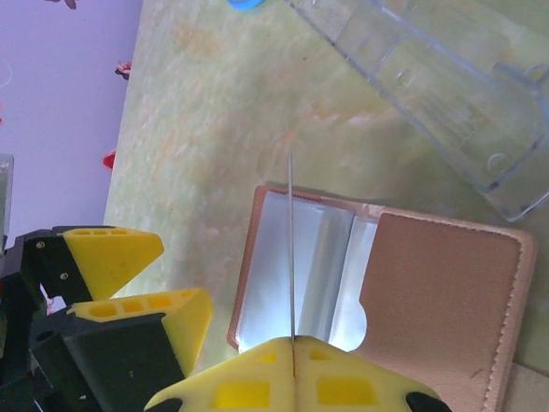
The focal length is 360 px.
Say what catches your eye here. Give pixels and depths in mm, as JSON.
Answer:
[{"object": "open card holder", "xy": [440, 287], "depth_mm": 130}]

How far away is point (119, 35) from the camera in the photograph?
2.261 feet

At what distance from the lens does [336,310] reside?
0.164m

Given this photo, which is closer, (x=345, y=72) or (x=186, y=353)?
(x=186, y=353)

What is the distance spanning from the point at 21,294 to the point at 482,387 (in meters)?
0.212

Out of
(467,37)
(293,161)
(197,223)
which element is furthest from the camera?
(197,223)

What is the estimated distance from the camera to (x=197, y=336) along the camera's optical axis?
0.170m

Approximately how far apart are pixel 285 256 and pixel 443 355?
9.4 cm

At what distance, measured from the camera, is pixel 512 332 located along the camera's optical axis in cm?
11.0

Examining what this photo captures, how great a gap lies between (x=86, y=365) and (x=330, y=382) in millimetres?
111

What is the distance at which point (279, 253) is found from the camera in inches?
7.96

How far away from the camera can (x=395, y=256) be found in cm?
14.5

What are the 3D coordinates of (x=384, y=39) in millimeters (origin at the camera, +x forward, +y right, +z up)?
(179, 54, 82)

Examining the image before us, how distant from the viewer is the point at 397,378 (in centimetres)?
6.7

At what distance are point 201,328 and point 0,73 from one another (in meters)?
0.629

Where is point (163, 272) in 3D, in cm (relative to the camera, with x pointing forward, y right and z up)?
(35.7, -10.8, -6.5)

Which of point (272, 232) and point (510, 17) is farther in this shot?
point (272, 232)

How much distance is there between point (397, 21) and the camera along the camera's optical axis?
174mm
